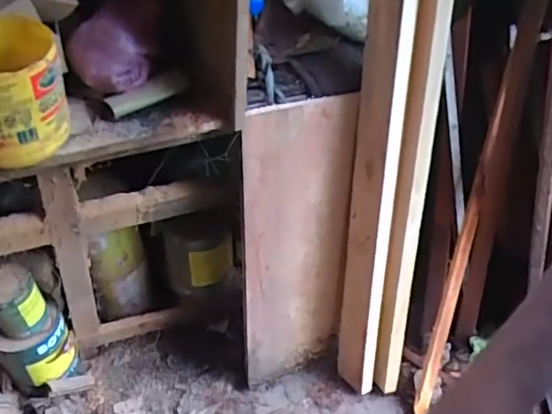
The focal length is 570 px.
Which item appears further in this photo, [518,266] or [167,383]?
[518,266]

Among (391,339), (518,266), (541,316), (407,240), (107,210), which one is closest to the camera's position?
(541,316)

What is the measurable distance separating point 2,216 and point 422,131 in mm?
812

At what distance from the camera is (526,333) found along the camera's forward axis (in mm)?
353

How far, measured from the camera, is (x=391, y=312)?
1321mm

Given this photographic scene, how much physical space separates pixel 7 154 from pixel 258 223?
509mm

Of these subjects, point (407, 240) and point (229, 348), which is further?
point (229, 348)

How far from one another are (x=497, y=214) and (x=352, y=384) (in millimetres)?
537

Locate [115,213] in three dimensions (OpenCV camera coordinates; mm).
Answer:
(-317, 12, 1102)

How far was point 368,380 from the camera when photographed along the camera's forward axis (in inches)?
53.01

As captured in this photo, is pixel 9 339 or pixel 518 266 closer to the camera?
pixel 9 339

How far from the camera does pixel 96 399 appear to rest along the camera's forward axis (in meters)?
1.299

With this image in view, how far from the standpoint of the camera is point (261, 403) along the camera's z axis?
51.55 inches

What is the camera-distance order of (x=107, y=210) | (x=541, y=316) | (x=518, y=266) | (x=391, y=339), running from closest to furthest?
(x=541, y=316), (x=107, y=210), (x=391, y=339), (x=518, y=266)

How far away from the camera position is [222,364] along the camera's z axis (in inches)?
56.94

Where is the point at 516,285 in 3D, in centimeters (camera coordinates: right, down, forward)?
(65.0, 21.3, 157.2)

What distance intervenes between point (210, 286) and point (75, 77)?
0.632 metres

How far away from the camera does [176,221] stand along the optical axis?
46.20 inches

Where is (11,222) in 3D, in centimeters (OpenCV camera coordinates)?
(-49.3, 2.9, 102.7)

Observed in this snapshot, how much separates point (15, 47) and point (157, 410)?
85.9cm

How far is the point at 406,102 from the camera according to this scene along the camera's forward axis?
1106 millimetres

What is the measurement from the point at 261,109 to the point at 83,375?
2.606 ft

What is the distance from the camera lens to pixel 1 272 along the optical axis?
113.2 cm
